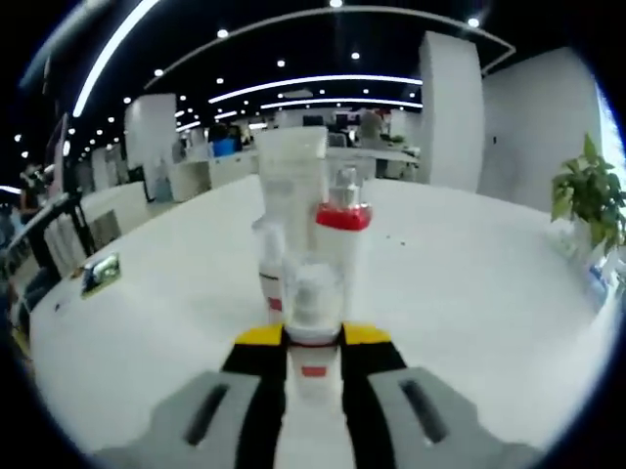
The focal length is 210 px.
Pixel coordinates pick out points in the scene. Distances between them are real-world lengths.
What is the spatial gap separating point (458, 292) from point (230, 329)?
288 mm

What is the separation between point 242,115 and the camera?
502.0cm

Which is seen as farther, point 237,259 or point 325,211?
point 237,259

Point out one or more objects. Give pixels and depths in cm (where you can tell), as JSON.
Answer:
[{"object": "red collar", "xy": [342, 216], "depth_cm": 13.4}, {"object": "tall white tube", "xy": [290, 181], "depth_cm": 15.1}, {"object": "clear cap", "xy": [313, 298]}, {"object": "potted plant", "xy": [587, 200]}, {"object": "red band", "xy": [275, 304]}]

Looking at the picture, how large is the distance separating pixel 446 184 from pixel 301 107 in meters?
4.45

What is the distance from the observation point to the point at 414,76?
10.475 ft

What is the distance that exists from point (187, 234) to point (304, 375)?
0.41m

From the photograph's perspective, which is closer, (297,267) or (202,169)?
(297,267)

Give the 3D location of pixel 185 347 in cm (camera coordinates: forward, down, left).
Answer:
(15.9, 12.0, 13.4)

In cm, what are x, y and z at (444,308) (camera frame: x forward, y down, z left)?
(20.1, 9.2, -16.0)

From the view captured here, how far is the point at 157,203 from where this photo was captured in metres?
3.23

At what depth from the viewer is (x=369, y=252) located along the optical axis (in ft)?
1.06

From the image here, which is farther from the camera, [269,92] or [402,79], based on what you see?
[269,92]

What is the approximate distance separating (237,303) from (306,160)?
0.18 m

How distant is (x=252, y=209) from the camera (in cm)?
52.5

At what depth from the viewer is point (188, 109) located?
13.026 feet

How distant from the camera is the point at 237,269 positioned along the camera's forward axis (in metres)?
0.29

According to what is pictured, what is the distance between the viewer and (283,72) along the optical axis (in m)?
3.77
